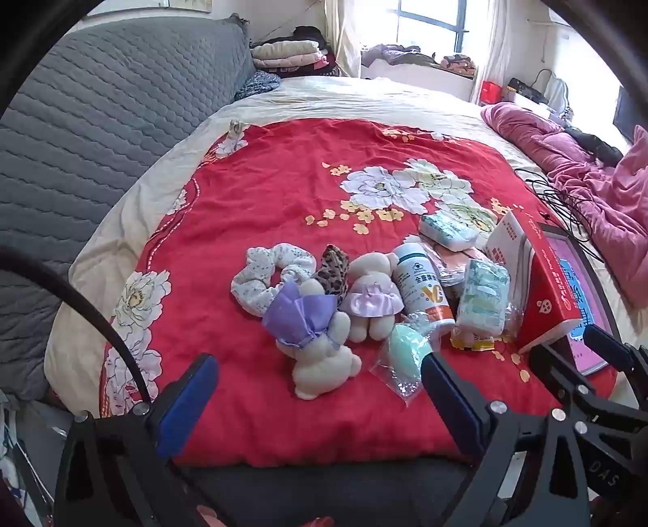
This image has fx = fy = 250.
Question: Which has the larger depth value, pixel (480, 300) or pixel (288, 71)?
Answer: pixel (288, 71)

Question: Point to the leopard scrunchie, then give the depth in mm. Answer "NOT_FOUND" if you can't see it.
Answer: (333, 273), 214 mm

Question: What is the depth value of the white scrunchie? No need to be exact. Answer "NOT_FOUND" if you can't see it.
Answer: 274 mm

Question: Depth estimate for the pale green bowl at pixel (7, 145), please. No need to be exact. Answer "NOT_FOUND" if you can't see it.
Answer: NOT_FOUND

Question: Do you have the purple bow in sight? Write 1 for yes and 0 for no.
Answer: 1

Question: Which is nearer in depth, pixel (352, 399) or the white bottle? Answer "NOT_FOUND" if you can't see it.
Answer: pixel (352, 399)

